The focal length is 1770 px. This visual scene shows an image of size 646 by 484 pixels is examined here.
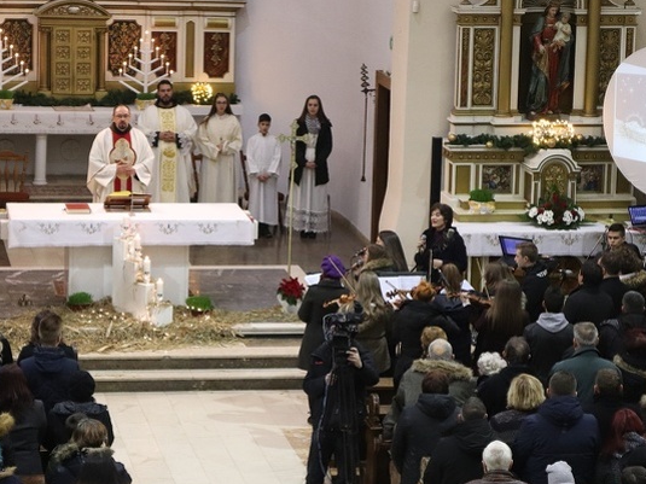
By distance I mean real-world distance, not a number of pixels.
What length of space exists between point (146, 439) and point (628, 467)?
5978 mm

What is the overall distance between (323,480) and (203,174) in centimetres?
1031

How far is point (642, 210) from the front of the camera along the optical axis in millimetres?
16346

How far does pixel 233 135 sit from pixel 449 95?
3.76m

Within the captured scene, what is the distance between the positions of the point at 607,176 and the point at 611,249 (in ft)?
12.6

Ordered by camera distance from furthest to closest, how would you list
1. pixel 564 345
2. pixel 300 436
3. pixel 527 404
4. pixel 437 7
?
pixel 437 7
pixel 300 436
pixel 564 345
pixel 527 404

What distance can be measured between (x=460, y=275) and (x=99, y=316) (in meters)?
4.22

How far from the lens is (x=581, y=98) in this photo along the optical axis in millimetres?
17704

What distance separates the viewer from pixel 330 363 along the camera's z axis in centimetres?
1117

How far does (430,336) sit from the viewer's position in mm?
11083

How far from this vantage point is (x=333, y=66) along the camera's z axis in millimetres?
22579

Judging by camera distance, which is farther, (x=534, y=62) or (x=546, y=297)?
(x=534, y=62)

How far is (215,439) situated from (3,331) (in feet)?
8.73

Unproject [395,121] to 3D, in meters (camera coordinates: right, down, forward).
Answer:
(0.74, -1.23, 18.09)

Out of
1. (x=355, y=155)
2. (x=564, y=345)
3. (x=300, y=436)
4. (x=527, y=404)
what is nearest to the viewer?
(x=527, y=404)

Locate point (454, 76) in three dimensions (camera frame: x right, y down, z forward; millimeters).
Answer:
(1302, -1637, 17643)

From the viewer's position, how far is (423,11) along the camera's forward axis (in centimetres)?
1751

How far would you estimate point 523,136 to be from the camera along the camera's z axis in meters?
17.4

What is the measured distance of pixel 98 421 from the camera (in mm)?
9281

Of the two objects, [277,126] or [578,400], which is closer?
[578,400]

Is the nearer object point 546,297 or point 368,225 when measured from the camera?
point 546,297

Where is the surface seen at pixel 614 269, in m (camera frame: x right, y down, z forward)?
(2.12, 0.20, 12.96)

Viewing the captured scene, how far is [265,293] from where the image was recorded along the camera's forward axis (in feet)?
57.3
